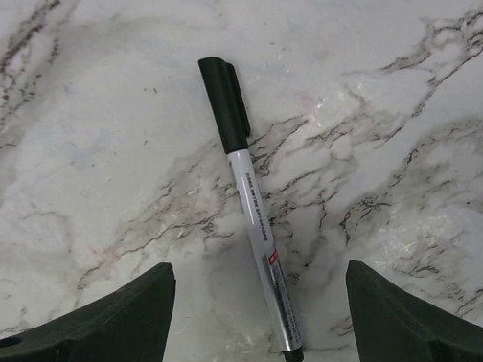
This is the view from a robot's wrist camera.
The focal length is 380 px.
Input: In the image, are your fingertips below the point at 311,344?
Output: no
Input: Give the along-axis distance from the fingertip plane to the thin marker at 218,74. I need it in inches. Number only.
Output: 2.8
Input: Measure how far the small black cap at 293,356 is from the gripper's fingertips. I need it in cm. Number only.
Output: 5.1
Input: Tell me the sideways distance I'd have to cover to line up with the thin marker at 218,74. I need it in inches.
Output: left: 0.7
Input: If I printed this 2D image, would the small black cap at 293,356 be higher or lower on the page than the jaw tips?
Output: lower
